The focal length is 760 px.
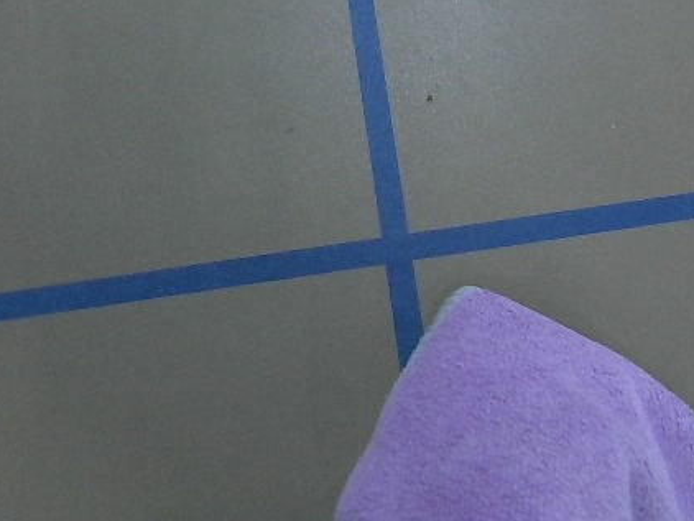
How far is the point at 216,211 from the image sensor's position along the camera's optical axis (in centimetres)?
28.6

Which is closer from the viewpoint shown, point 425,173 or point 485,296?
point 485,296

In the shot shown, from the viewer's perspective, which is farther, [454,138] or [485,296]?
[454,138]

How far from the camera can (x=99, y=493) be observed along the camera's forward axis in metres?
0.268

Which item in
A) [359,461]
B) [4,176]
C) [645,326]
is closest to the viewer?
[359,461]

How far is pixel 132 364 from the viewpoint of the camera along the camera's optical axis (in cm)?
27.6

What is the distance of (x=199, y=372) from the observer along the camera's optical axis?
27.4cm

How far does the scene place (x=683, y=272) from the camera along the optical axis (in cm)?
27.1

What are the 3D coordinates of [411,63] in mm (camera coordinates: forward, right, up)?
(293, 25, 77)

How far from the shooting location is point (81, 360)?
0.911 feet

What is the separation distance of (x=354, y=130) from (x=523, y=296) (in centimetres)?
8.9

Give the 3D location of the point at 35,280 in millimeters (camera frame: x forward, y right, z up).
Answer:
(284, -111, -7)

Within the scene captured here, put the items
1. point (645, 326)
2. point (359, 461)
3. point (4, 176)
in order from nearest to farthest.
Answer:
point (359, 461), point (645, 326), point (4, 176)

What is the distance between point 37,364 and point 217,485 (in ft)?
0.254

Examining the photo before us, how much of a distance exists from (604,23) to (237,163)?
0.154 m

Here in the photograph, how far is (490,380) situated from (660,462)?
0.200 ft

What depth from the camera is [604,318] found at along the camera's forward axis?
269 mm

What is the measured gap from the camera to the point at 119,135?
294mm

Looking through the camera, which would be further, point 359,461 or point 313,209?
point 313,209

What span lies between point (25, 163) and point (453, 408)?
0.182 metres

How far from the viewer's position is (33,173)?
0.293 m

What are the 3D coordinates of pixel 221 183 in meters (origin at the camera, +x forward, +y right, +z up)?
(0.288, -0.047, 0.029)

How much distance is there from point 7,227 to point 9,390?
0.059 metres
